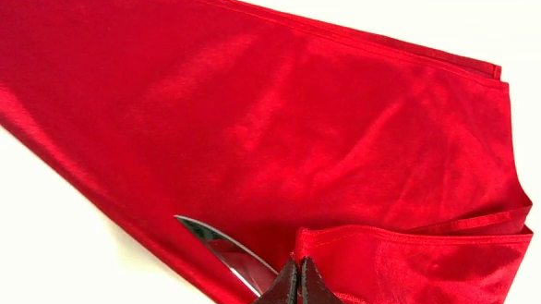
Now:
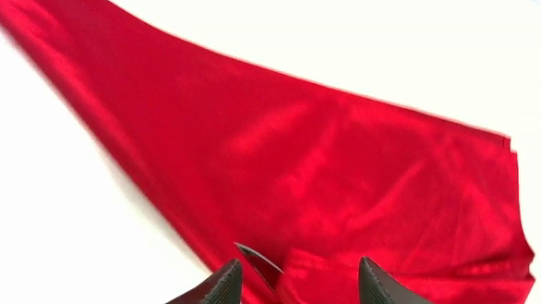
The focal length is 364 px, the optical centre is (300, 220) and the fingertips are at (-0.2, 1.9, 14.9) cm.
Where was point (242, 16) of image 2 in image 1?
out of view
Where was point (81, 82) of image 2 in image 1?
out of view
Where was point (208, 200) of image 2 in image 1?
[132, 161]
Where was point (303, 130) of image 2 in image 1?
[250, 68]
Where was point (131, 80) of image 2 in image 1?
out of view
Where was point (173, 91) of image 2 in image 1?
[64, 21]
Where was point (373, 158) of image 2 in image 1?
[341, 98]
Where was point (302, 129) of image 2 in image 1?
[249, 67]
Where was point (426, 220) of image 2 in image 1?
[408, 168]
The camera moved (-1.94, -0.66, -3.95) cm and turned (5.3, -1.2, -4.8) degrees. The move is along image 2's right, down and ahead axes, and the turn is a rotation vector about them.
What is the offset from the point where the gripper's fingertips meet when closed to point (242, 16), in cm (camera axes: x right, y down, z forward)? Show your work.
Same point in image 1: out of view, so can't triangulate
Estimated depth ≈ 23.9 cm
Right of the camera ≈ -3.9 cm
Down from the camera ≈ -13.6 cm
From the fingertips = (right, down, depth) − fingertips = (-3.9, -13.6, 23.9) − (-0.2, 1.9, 14.9) = (-3.7, -15.5, 9.0) cm
Would closing now pinch that exact spot? no
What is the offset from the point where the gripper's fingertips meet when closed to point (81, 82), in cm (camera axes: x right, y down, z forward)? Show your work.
Same point in image 1: out of view, so can't triangulate
Estimated depth ≈ 18.1 cm
Right of the camera ≈ -11.1 cm
Down from the camera ≈ -7.0 cm
From the fingertips = (right, down, depth) − fingertips = (-11.1, -7.0, 18.1) − (-0.2, 1.9, 14.9) = (-10.9, -8.9, 3.2) cm
Would closing now pinch that exact spot? no
